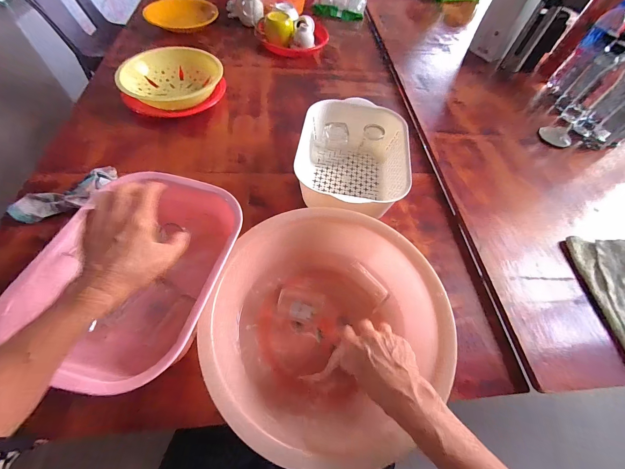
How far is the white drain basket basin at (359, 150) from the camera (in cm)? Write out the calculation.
Opposite edges: (356, 97), (356, 212)
True span ≈ 24.8 cm
Span in the image = 212 - 97 = 115 px
Focal length ≈ 270 px
Distance from the camera = focal length × true span / span in the image = 270 × 24.8 / 115 = 58.2 cm
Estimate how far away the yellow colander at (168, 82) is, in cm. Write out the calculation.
Opposite edges: (114, 75), (223, 75)
True span ≈ 29.7 cm
Span in the image = 223 - 114 = 109 px
Distance from the camera = focal length × true span / span in the image = 270 × 29.7 / 109 = 73.6 cm
